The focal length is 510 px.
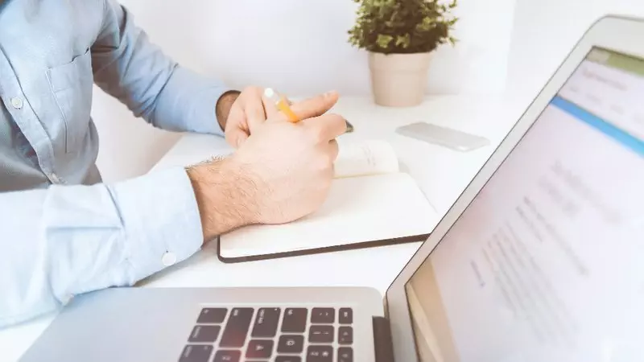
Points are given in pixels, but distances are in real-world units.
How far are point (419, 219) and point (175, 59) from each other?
2.56ft

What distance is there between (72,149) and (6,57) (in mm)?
169

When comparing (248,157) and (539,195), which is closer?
(539,195)

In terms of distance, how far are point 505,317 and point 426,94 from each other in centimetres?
88

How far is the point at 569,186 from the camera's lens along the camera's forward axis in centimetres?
26

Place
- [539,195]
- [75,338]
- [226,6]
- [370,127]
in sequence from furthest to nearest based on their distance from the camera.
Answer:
[226,6]
[370,127]
[75,338]
[539,195]

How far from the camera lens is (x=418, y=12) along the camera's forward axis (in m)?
0.91

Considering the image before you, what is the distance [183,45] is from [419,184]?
0.70 meters

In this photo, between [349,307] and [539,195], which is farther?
[349,307]

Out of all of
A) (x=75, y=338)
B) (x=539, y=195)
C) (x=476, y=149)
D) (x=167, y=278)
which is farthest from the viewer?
(x=476, y=149)

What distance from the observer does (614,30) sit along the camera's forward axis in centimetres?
28

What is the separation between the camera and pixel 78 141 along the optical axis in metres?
0.78

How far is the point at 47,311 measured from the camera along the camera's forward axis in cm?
41

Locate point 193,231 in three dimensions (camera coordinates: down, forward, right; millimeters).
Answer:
(46, 468, -118)

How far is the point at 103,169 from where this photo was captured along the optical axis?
3.83 ft

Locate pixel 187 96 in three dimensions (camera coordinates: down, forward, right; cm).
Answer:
(-14, 87, -23)

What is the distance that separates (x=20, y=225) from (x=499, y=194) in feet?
1.25

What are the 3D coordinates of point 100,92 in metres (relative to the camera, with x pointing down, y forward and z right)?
(-0.19, 1.10, -0.48)

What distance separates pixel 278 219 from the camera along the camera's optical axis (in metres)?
0.52

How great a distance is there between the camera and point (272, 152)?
0.52 meters

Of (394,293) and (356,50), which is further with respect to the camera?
(356,50)

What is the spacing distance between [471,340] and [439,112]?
71 centimetres

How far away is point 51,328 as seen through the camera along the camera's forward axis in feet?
1.24
